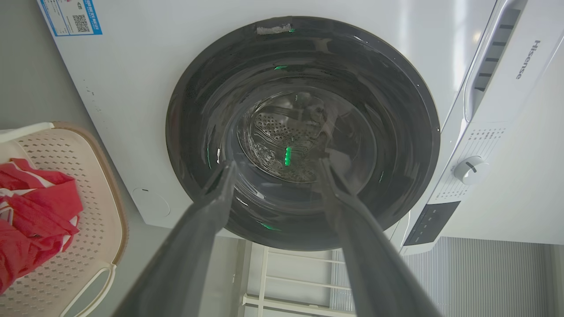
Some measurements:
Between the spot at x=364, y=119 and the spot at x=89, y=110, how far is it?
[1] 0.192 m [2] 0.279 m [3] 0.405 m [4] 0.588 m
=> [4]
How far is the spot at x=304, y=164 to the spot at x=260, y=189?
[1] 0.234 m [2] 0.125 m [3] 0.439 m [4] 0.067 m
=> [2]
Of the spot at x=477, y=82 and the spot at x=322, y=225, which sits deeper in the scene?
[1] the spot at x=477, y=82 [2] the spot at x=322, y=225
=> [2]
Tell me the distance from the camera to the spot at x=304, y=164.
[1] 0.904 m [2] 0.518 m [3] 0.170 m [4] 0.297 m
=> [2]
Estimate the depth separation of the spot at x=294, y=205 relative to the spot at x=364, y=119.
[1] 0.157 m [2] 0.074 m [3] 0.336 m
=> [1]
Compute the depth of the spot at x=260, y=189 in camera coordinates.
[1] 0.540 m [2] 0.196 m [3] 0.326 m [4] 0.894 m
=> [1]
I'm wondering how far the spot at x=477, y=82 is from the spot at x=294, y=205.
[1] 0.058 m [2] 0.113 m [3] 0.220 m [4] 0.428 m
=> [4]
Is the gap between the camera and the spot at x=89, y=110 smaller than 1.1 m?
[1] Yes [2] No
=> [1]
